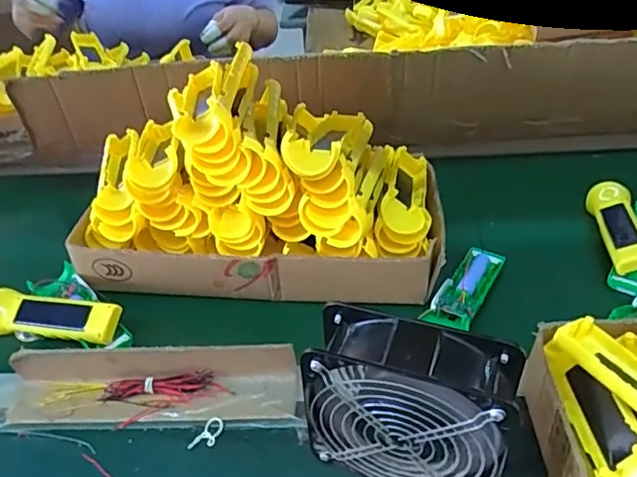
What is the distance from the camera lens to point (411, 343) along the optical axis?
38.2 centimetres

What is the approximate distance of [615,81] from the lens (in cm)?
82.5

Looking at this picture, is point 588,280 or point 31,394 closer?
point 31,394

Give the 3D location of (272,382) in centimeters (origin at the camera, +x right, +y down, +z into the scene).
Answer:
(-4.5, 14.1, 53.5)

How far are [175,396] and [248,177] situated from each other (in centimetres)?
22.8

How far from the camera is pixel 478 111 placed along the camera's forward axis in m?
0.855

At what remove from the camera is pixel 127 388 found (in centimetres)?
52.7

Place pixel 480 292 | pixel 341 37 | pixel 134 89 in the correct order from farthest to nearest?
1. pixel 341 37
2. pixel 134 89
3. pixel 480 292

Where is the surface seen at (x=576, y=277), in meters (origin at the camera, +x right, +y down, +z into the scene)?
(0.316, 0.047, 0.669)

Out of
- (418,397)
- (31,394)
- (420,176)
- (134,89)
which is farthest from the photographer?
(134,89)

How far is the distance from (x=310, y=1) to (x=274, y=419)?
4.240 ft

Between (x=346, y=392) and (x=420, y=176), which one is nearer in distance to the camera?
(x=346, y=392)

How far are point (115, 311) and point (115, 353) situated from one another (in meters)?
0.059

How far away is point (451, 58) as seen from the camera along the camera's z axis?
81.5 cm

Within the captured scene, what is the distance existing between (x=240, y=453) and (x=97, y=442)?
0.136 m

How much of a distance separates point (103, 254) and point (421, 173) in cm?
40.0

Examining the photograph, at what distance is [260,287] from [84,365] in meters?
0.198

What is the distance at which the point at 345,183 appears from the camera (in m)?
0.563

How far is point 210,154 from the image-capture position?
54.7cm

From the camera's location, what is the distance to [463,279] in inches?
23.95

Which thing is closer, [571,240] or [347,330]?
[347,330]

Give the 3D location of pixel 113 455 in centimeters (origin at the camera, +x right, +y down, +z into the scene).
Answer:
(-18.5, 19.5, 49.3)

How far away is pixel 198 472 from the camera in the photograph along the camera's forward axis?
47.1cm
